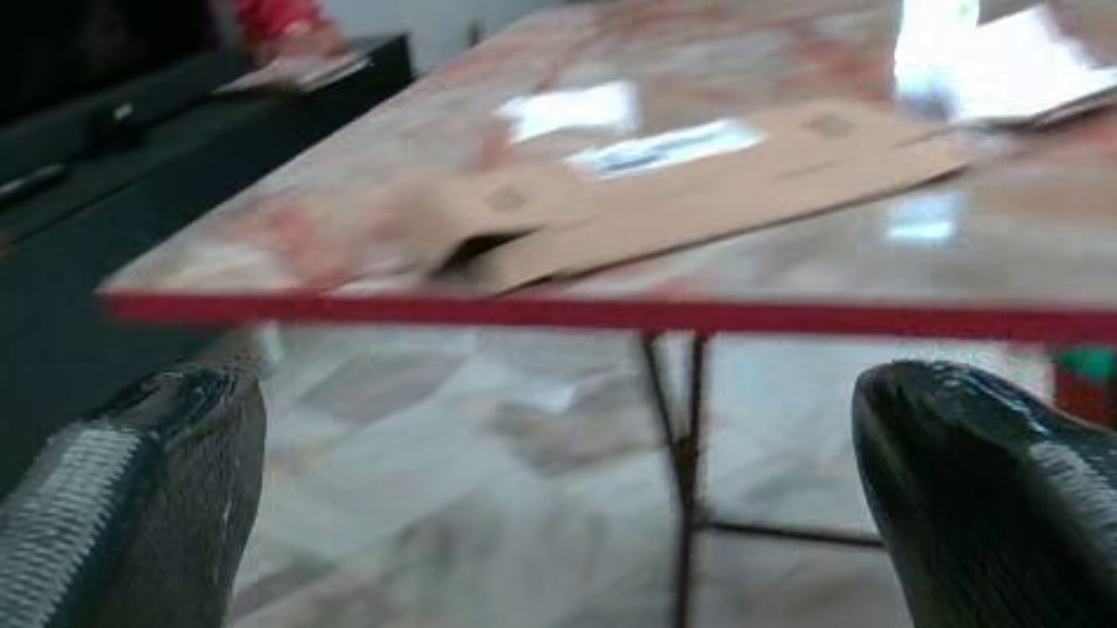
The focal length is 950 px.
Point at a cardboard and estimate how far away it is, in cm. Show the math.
Position in the image: (525, 221)
Endpoints: (412, 248), (943, 136)
Size in the image = √((943 - 412)² + (248 - 136)²) = 543 px
True size ≈ 28.3 cm
Depth = focal length · true size / size in the image = 950 · 28.3 / 543 = 49.5 cm
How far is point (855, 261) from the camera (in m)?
0.40
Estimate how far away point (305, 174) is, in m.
0.67
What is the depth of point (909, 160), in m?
0.48
